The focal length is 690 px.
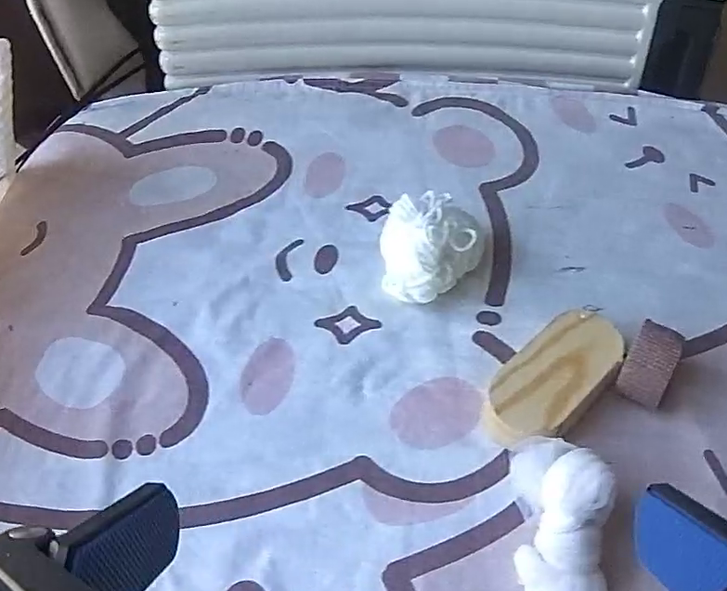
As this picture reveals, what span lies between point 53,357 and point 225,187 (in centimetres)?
17.5

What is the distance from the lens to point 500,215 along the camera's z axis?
1.510 feet

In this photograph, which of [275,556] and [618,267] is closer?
[275,556]

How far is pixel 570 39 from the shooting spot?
1.737 feet

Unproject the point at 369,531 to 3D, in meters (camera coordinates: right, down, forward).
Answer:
(0.002, 0.113, 0.319)

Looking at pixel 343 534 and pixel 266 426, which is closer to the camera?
pixel 343 534

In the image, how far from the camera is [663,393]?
33.2cm

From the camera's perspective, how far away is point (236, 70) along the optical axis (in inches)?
22.34

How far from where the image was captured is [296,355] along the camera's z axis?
0.390 m

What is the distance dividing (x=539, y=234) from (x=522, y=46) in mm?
193

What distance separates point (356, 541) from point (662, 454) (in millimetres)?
167

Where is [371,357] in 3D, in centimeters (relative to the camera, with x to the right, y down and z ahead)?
(0.5, 3.4, 38.6)

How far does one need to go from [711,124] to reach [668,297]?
0.701ft

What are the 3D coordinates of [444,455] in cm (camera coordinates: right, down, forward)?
(4.1, 8.1, 34.4)

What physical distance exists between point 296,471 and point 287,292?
0.121 m

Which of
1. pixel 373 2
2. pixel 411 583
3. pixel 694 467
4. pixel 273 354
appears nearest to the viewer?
pixel 411 583

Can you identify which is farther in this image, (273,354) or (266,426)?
(273,354)

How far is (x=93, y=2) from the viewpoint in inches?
20.91

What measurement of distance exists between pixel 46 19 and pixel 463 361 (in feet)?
1.439

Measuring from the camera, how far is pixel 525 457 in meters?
0.305

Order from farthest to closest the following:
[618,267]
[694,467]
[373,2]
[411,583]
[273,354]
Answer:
[373,2]
[618,267]
[273,354]
[694,467]
[411,583]

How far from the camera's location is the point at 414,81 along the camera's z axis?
1.804 feet

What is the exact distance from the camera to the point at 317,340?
396 millimetres
